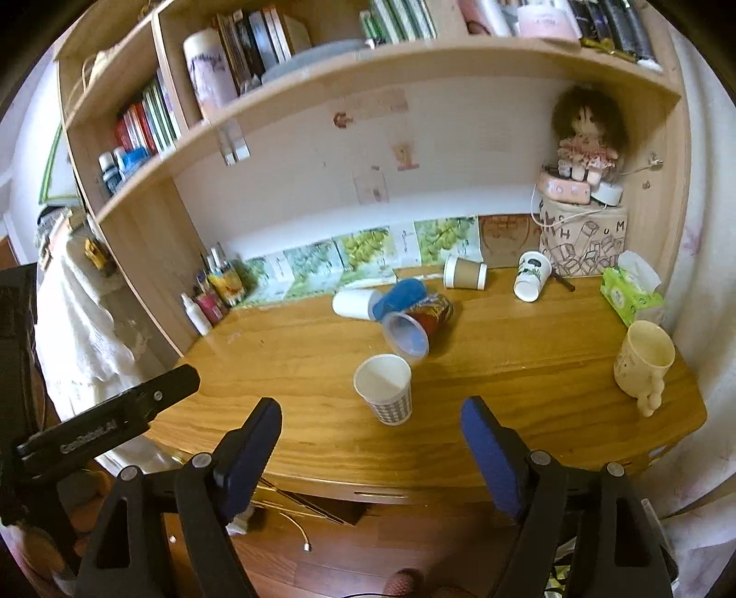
Question: What's the 3D distance the white printed cup at x=531, y=275 to the checked paper cup at x=385, y=388?
Options: 34.5 cm | 52.6 cm | 22.6 cm
Answer: 34.5 cm

Question: Is the spot at x=197, y=244 set back farther from the camera than the wooden desk at x=506, y=368?
Options: No | Yes
Answer: Yes

Question: How much distance separates the camera from the checked paper cup at x=385, y=388?
Options: 17.0 cm | 35.3 cm | 73.4 cm
Answer: 35.3 cm

Question: how far behind the red label at x=414, y=328, depth-wise, is the blue cup at x=398, y=297?
Options: 7.5 cm | 13.7 cm
Answer: 7.5 cm

Question: Which of the two, the spot at x=320, y=514 or the brown sleeved cup at x=466, y=273, is further from the camera?
Options: the brown sleeved cup at x=466, y=273 | the spot at x=320, y=514
Answer: the spot at x=320, y=514

Question: How far does the white printed cup at x=531, y=275 lie from the point of view of this shot?
Options: 94.2 cm | 11.2 cm | 46.2 cm | 22.7 cm
Answer: 46.2 cm

Question: What's nearer the camera in this picture, the spot at x=225, y=346 or the doll at x=586, y=147?
Options: the doll at x=586, y=147 | the spot at x=225, y=346
Answer: the doll at x=586, y=147

